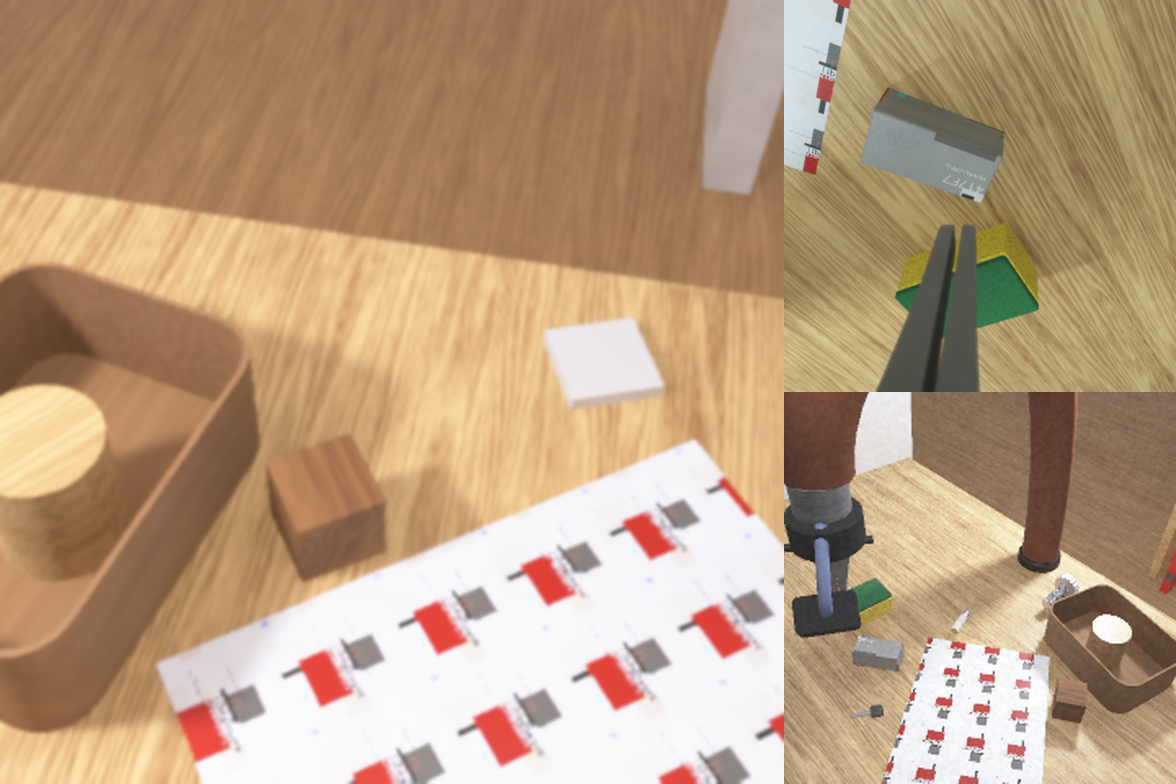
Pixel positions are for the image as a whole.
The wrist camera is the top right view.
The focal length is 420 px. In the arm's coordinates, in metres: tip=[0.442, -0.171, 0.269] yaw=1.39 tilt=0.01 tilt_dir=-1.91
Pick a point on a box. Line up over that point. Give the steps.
Box: at (933, 145)
Going straight down, the gripper lands at: (996, 17)
Offset right in the image ~ -0.035 m
Offset up in the image ~ -0.061 m
Image right, in the arm's axes = (cos(yaw), sin(yaw)) = (cos(1.39), sin(1.39)) = (0.180, 0.984)
Image up, in the arm's axes = (-sin(yaw), cos(yaw)) = (-0.984, 0.180)
Move = offset right * image right + offset up * image up = -0.035 * (0.180, 0.984) + (-0.061) * (-0.984, 0.180) = (0.054, -0.045) m
New position = tip + move = (0.442, -0.171) + (0.054, -0.045) = (0.496, -0.216) m
Length of the move = sqrt(0.054**2 + (-0.045)**2) = 0.070 m
Lined up already (within 0.02 m)? 0.070 >= 0.02, so no
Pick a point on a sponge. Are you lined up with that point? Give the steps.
Sponge: at (995, 278)
Going straight down, the gripper lands at: (996, 17)
Offset right in the image ~ 0.001 m
Offset up in the image ~ -0.158 m
Image right, in the arm's axes = (cos(yaw), sin(yaw)) = (cos(1.39), sin(1.39)) = (0.180, 0.984)
Image up, in the arm's axes = (-sin(yaw), cos(yaw)) = (-0.984, 0.180)
Move = offset right * image right + offset up * image up = 0.001 * (0.180, 0.984) + (-0.158) * (-0.984, 0.180) = (0.156, -0.027) m
New position = tip + move = (0.442, -0.171) + (0.156, -0.027) = (0.598, -0.198) m
Length of the move = sqrt(0.156**2 + (-0.027)**2) = 0.158 m
Lined up (within 0.02 m)? 0.158 >= 0.02, so no
